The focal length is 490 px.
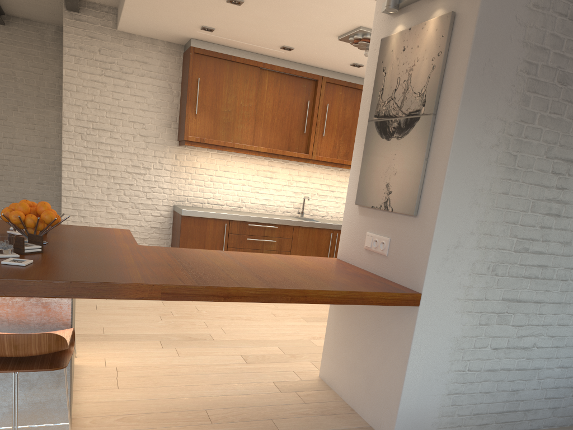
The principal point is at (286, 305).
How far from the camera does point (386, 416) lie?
2896 mm

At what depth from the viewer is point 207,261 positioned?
9.01ft

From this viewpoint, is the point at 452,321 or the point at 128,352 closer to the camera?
the point at 452,321

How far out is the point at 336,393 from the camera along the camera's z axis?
347 cm

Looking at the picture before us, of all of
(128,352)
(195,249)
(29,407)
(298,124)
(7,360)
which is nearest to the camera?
(7,360)

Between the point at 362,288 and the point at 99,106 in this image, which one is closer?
the point at 362,288

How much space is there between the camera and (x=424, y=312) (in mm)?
2663

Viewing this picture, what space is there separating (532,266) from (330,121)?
4229 millimetres

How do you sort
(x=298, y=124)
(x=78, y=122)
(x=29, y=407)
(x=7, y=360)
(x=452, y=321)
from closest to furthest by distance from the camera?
(x=7, y=360) < (x=29, y=407) < (x=452, y=321) < (x=78, y=122) < (x=298, y=124)

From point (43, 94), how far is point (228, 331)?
484 centimetres

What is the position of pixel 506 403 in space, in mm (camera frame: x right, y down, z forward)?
(1407, 622, 3116)

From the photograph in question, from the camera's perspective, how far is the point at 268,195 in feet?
22.3

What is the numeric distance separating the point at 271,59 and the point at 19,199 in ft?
13.5

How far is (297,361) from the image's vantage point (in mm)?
3981

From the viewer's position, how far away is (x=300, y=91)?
20.2 feet

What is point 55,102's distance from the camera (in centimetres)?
688

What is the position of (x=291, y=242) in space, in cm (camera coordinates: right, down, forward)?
(6, -84, 646)

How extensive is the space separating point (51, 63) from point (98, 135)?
6.21ft

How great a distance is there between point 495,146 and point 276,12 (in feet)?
8.98

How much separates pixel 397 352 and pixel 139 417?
5.01ft

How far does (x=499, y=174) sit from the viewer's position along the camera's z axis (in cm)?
259

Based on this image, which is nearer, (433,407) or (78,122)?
(433,407)

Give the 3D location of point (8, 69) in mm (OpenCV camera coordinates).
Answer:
(-3744, -3190, 6575)
